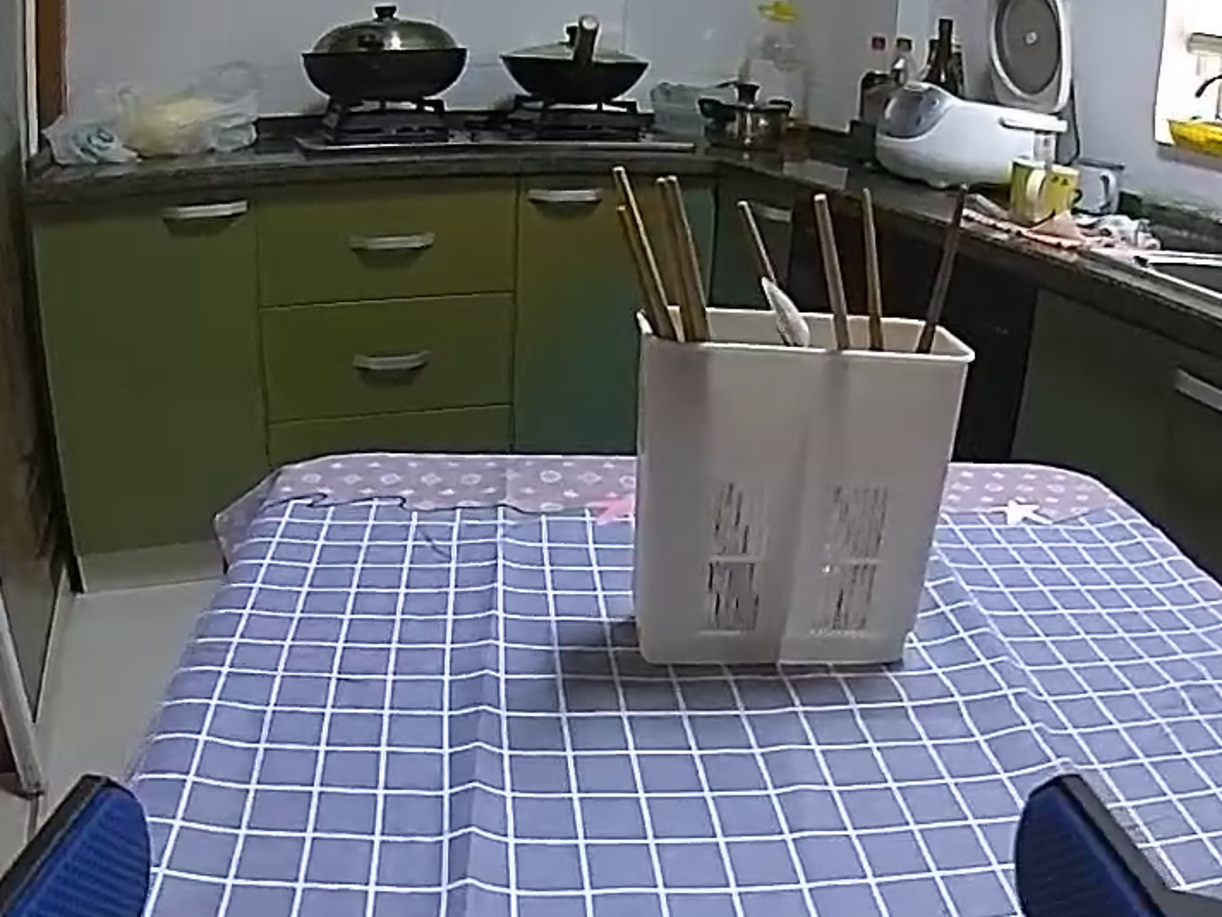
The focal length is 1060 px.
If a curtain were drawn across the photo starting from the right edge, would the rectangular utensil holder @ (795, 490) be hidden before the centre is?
yes

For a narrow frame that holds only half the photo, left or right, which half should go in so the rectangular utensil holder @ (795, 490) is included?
right

